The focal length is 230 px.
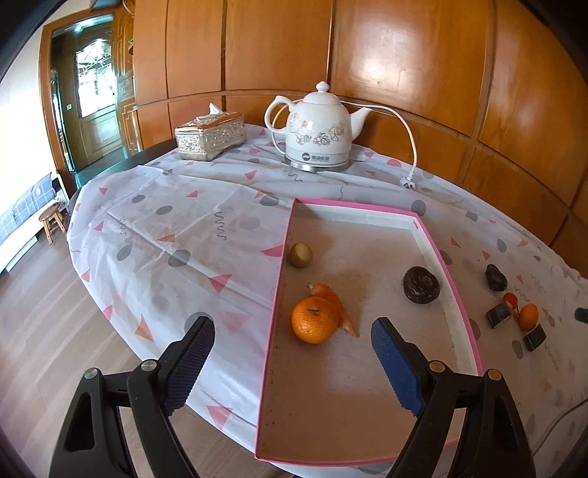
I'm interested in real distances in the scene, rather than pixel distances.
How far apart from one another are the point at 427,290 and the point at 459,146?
1.411 ft

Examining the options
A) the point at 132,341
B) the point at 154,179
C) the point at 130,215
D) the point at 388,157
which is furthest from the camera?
the point at 388,157

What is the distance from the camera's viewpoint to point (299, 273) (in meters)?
0.242

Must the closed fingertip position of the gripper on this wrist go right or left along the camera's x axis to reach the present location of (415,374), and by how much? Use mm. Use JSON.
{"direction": "right", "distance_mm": 44}

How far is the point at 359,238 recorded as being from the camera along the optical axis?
11.45 inches

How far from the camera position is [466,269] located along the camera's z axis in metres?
0.265

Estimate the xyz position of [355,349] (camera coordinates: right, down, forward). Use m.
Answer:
(0.056, 0.081, 0.181)

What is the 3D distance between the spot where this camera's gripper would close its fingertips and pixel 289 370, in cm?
6.7

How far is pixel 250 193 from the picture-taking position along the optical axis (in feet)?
1.201

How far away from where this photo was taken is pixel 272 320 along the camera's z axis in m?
0.169

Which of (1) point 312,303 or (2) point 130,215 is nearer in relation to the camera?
(1) point 312,303

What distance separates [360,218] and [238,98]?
1.990 ft

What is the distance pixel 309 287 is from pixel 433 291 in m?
0.133

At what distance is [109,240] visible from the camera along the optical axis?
0.901ft

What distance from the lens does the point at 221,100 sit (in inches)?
24.44

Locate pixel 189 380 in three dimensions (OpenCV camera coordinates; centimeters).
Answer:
(-4.1, 5.0, 7.4)

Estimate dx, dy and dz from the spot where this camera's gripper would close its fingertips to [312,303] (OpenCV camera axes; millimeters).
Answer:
(16, 2, 45)

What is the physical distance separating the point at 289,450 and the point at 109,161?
3769 millimetres

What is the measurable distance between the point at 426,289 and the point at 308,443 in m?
0.182

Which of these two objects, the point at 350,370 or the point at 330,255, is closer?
the point at 350,370

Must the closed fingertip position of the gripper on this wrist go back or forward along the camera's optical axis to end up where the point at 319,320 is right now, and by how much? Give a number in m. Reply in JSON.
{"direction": "forward", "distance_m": 0.035}

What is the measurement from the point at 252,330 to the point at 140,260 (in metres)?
0.181

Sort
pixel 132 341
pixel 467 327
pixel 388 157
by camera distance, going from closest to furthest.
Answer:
pixel 467 327 < pixel 132 341 < pixel 388 157

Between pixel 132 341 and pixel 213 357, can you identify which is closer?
pixel 213 357

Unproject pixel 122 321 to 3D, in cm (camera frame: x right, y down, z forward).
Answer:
(-20.1, 7.7, 20.4)

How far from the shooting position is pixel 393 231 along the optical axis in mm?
305

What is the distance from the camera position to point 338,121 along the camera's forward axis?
15.27 inches
